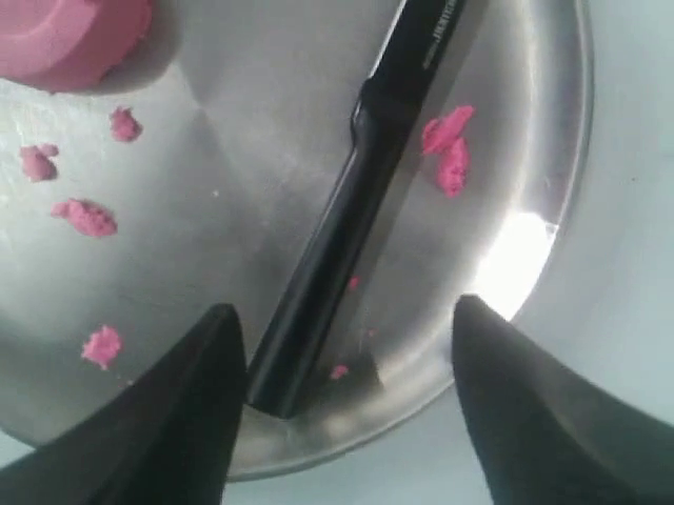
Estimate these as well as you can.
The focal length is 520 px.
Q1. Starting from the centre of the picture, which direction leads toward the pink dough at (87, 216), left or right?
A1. left

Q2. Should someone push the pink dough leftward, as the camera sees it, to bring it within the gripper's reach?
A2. no

